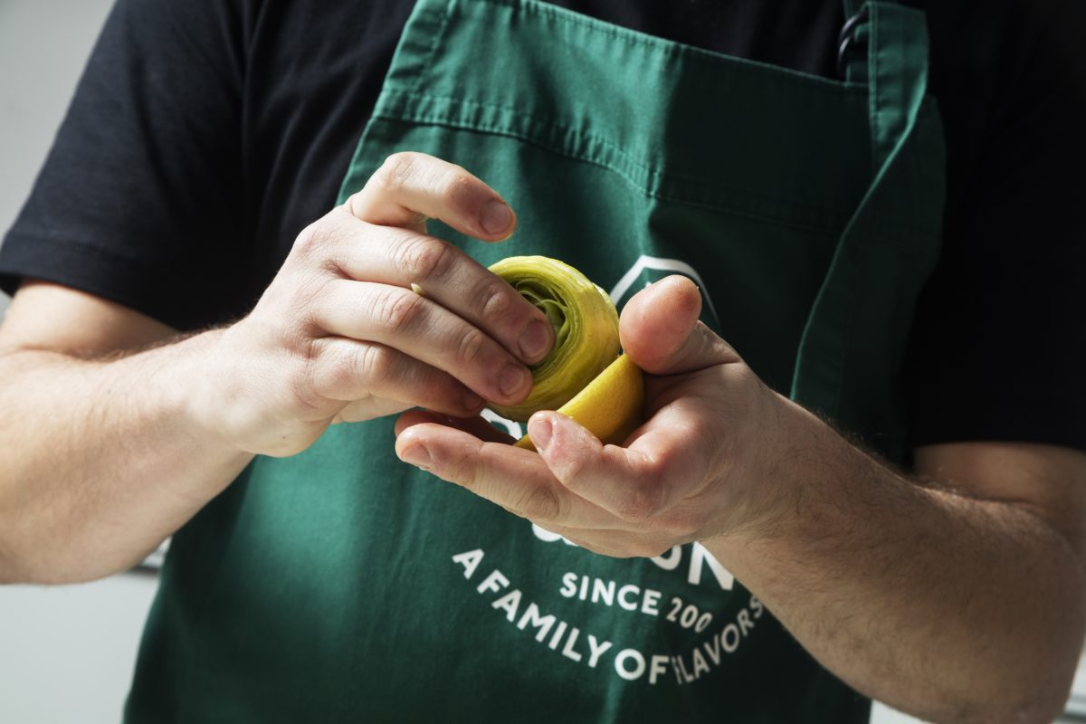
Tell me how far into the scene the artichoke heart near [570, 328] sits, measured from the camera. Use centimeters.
68 centimeters

